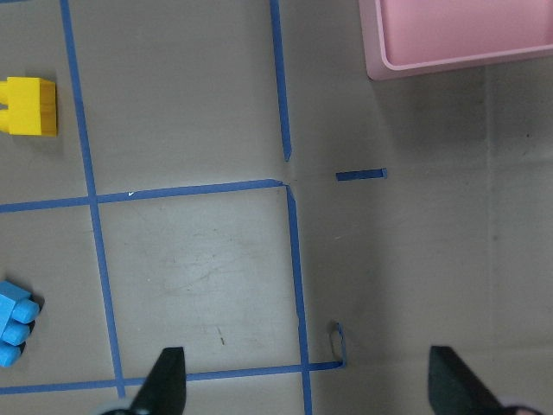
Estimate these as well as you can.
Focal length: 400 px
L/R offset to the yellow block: 29 centimeters left
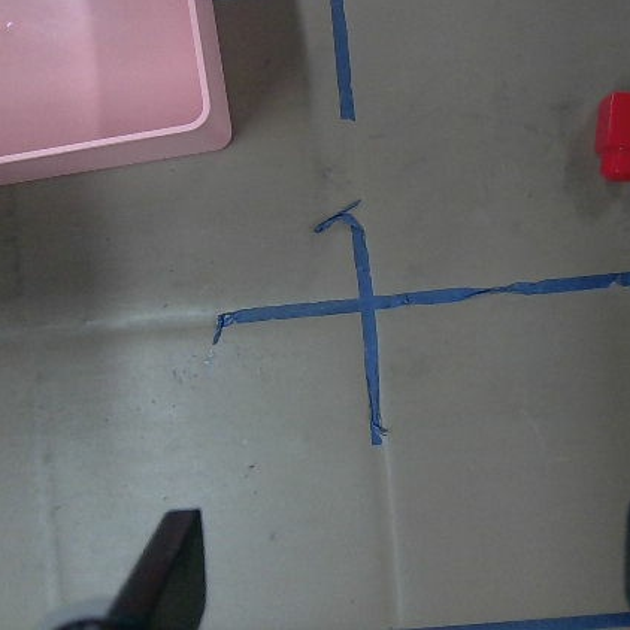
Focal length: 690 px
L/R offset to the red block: 16 centimeters right
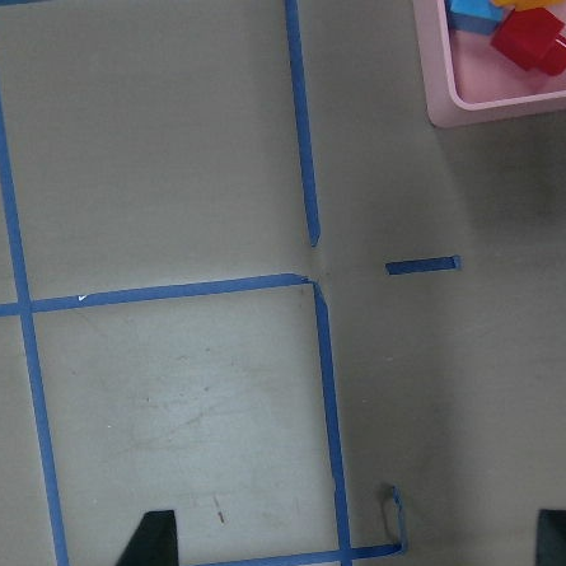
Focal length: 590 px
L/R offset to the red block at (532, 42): 15 centimeters right
